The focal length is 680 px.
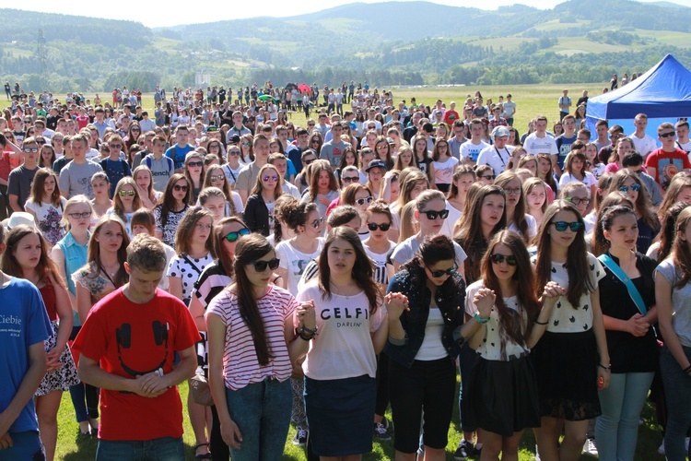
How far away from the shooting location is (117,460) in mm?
3783

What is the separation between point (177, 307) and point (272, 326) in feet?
1.83

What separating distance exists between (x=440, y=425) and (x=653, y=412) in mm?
2568

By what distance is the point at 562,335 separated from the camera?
4488mm

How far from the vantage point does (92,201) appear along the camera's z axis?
26.3 feet

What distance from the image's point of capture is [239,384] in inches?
153

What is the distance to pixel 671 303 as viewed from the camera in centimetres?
457

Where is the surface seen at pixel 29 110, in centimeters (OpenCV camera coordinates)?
(-1270, -484, 2747)

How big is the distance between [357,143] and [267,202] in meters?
8.56

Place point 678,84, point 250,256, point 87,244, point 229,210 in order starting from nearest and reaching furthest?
1. point 250,256
2. point 87,244
3. point 229,210
4. point 678,84

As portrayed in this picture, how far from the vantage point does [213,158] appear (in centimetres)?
972

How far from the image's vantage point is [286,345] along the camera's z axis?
13.3 ft

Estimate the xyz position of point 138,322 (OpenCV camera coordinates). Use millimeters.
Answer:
(-1150, 510, 3793)

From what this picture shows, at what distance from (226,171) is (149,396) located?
672 cm

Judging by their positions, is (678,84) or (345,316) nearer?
(345,316)

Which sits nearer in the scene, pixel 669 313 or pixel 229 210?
pixel 669 313

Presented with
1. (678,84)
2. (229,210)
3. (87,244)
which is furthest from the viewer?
(678,84)

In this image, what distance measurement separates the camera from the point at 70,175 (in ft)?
30.9

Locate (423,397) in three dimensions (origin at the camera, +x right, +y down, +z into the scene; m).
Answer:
(0.50, 1.07, 4.38)

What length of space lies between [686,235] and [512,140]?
11159mm

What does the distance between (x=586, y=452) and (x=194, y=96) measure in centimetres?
4584

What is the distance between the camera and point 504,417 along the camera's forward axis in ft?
14.0
